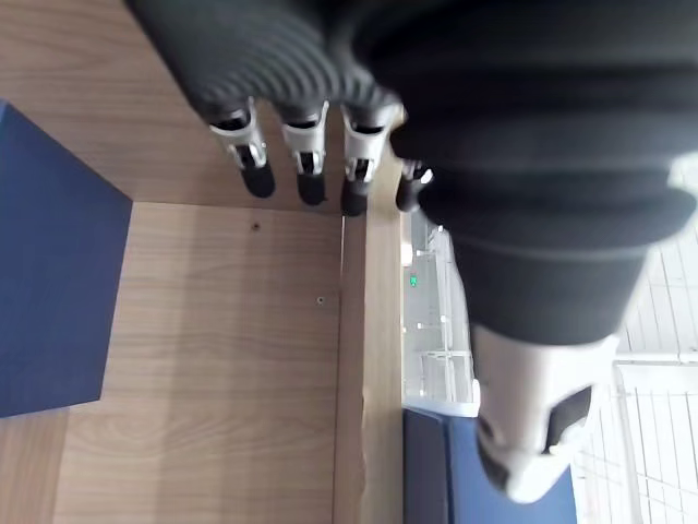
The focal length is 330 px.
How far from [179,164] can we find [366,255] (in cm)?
30.2

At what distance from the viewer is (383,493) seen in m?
0.13

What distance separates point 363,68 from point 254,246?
468mm

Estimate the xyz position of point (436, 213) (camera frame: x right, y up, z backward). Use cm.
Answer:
(1.5, 1.1, -6.1)

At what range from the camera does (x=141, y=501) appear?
1.345 ft

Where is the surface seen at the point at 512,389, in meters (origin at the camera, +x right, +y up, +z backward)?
(0.031, -0.023, -0.066)

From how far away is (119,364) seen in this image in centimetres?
44.2

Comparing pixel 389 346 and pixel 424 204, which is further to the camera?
pixel 389 346

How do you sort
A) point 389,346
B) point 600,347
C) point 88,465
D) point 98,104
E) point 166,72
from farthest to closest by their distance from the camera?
point 88,465 > point 98,104 > point 166,72 > point 389,346 > point 600,347

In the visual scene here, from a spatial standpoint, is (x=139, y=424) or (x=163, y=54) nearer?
(x=163, y=54)

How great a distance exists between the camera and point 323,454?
0.45m

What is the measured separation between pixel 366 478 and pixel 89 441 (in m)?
0.47

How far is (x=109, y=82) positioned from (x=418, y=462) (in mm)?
314

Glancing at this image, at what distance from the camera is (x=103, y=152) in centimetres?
33.5

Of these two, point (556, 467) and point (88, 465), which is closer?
point (556, 467)

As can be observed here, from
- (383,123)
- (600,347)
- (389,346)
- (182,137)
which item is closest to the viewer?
(600,347)

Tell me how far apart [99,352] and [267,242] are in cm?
26.3

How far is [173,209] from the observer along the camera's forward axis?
0.49m

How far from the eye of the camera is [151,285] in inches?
18.30

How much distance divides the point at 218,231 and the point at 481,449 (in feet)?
1.60

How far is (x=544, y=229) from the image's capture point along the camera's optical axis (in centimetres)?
4.8

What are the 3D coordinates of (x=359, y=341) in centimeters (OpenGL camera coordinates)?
(0.1, -3.2, -15.2)

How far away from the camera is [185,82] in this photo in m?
0.07
